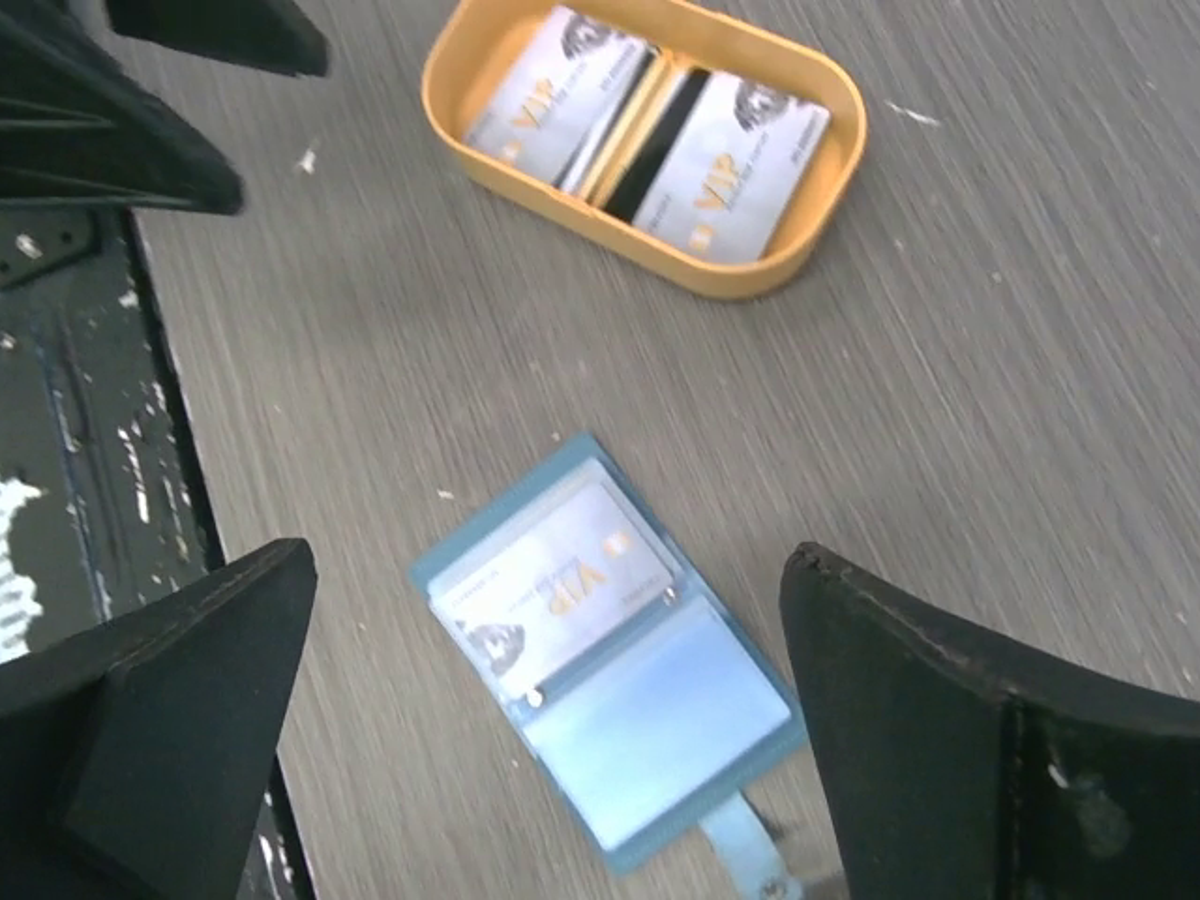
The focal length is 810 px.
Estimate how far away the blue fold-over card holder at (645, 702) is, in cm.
33.6
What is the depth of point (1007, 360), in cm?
33.6
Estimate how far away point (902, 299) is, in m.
0.348
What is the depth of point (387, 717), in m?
0.365
